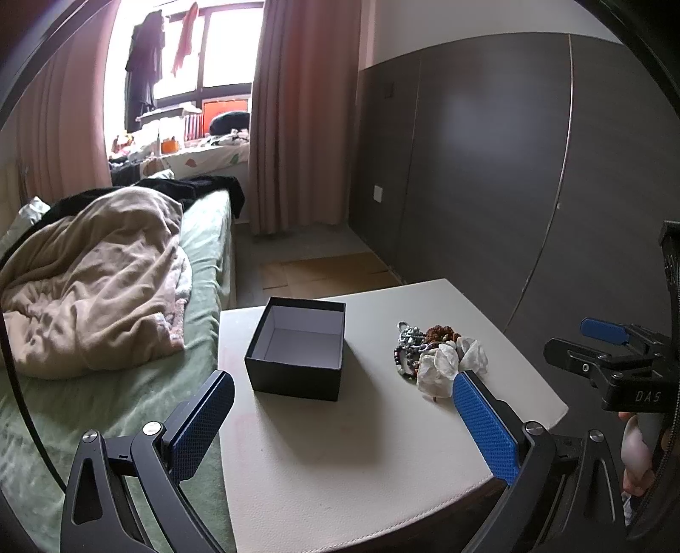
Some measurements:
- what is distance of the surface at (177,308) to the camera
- Estimated at 38.3 centimeters.
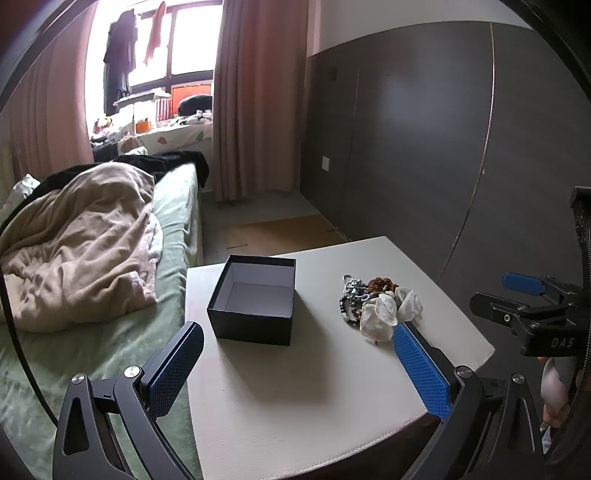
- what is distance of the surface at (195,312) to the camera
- Estimated at 31.4 centimeters.
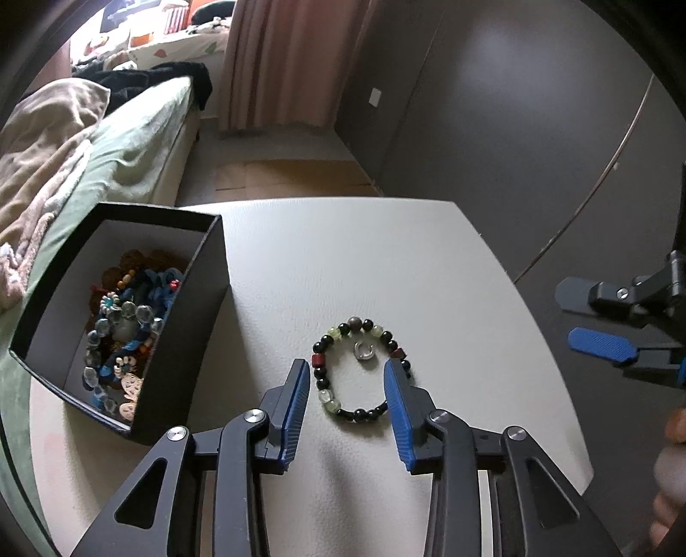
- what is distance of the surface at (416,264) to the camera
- Estimated at 22.0 centimeters.
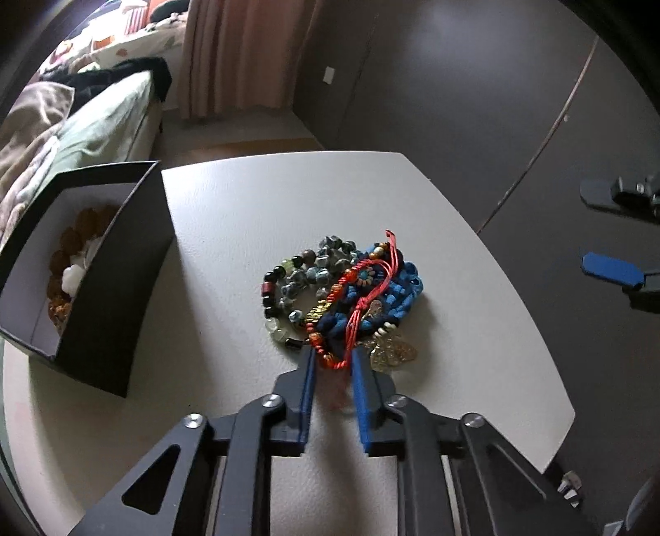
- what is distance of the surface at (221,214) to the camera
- Estimated at 16.9 centimeters.
